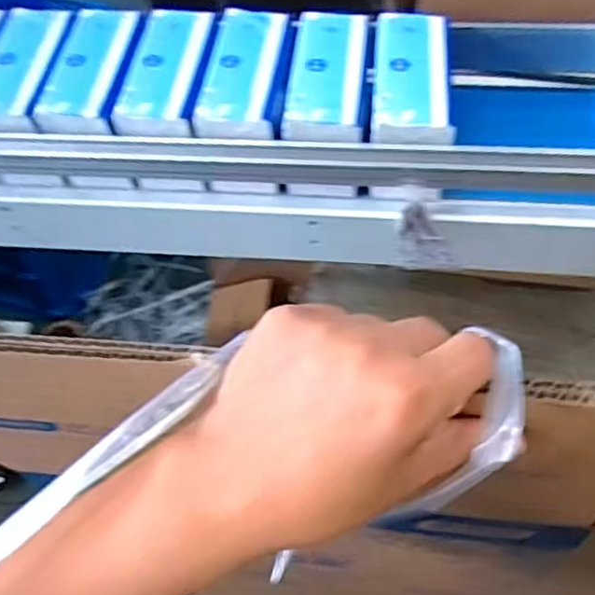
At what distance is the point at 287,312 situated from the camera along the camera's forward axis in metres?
0.234

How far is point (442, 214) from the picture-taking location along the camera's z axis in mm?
581

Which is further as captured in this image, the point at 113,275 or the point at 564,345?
the point at 113,275

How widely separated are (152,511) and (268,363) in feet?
0.208

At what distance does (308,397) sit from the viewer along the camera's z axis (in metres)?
0.218

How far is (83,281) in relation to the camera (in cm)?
154.9

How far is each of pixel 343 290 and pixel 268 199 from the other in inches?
16.61

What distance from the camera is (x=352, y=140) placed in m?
0.530

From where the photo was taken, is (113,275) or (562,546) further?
(113,275)

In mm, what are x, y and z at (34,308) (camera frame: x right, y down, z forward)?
(-596, 25, 1528)

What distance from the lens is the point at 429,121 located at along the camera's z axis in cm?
52.2

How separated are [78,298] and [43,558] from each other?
1.416 m

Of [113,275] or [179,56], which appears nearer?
[179,56]

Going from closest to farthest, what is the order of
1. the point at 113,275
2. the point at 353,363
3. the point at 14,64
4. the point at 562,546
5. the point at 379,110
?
the point at 353,363, the point at 562,546, the point at 379,110, the point at 14,64, the point at 113,275

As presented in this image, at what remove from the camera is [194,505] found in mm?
224

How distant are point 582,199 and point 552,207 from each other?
0.083 feet

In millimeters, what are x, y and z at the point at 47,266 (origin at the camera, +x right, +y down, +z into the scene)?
(-553, -69, 1486)

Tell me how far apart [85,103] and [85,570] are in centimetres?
43.1

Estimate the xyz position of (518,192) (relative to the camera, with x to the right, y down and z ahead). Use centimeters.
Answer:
(19.4, -9.2, 58.0)

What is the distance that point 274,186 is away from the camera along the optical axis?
1.963 feet

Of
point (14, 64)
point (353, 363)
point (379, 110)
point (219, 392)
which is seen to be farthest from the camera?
point (14, 64)

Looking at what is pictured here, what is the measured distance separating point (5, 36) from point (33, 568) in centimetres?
54.1

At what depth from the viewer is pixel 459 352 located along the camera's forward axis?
226mm
